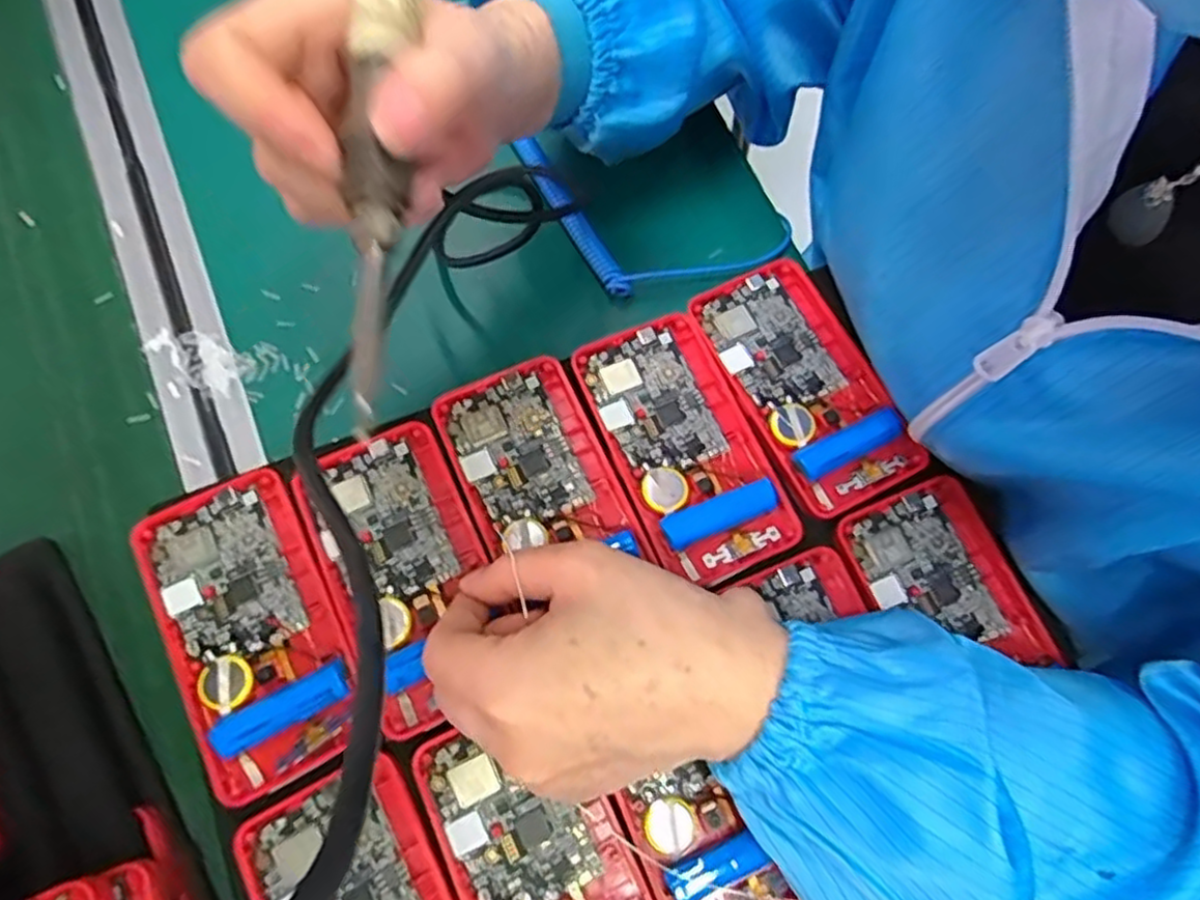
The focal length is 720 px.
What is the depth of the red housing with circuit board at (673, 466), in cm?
31.9
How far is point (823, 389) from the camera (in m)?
0.33
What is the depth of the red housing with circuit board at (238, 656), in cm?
28.4
